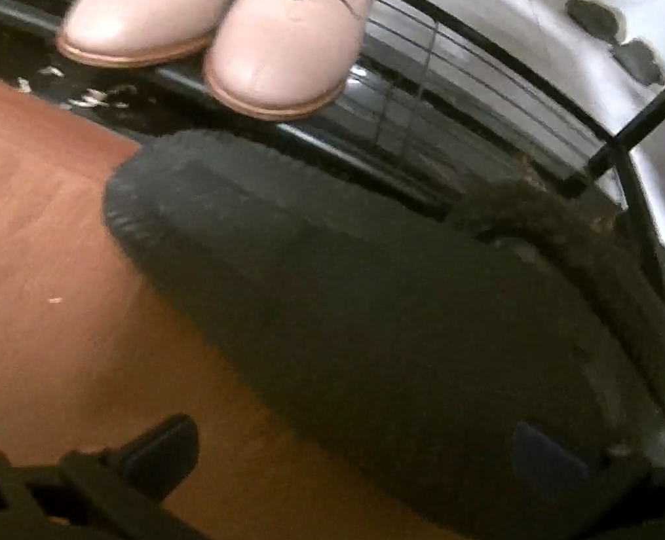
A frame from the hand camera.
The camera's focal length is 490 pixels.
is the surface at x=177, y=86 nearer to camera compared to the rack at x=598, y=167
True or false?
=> true
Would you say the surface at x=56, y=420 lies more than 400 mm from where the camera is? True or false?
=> false
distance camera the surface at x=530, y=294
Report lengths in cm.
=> 20.0 cm
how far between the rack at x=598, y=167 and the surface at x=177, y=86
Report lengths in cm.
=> 48.6 cm
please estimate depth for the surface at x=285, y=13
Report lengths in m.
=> 0.230 m
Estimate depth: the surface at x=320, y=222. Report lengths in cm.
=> 21.0 cm
